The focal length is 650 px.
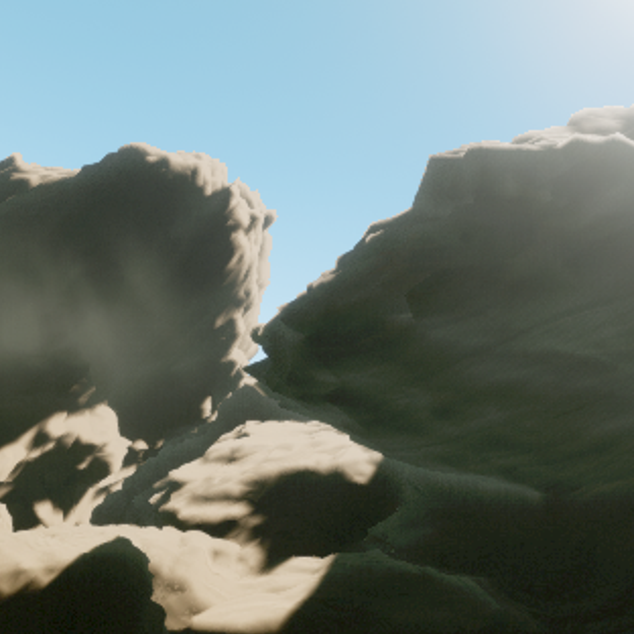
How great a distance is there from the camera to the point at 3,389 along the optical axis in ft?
121

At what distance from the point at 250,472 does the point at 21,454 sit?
13.0 m

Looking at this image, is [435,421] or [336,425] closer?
[435,421]

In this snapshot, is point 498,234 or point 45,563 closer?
point 498,234

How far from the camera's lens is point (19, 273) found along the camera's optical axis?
41.1 m

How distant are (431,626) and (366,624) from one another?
279 centimetres

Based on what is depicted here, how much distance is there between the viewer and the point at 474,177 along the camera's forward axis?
1541 cm

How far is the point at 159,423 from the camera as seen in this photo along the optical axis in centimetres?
5242

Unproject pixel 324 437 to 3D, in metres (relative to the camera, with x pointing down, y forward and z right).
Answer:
(7.78, 44.39, 0.48)

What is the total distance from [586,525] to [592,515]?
15.6 inches

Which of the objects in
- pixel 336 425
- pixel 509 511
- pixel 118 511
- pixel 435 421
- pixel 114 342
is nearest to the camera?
pixel 435 421

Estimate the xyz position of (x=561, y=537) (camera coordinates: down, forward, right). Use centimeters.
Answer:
(709, 2225, 804)

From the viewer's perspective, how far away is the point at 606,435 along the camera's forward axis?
19.7m

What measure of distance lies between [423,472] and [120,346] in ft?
86.7

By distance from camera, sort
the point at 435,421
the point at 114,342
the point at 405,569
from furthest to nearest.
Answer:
the point at 114,342 → the point at 405,569 → the point at 435,421

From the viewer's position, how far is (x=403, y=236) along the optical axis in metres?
15.7

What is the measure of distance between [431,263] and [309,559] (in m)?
22.9

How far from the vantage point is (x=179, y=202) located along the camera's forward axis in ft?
154

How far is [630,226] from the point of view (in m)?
14.3

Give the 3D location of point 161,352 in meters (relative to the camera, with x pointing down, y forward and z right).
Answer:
(2.49, 50.84, -11.99)

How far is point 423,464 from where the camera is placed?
20976 mm

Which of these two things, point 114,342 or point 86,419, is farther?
point 114,342

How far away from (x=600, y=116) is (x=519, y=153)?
483 inches
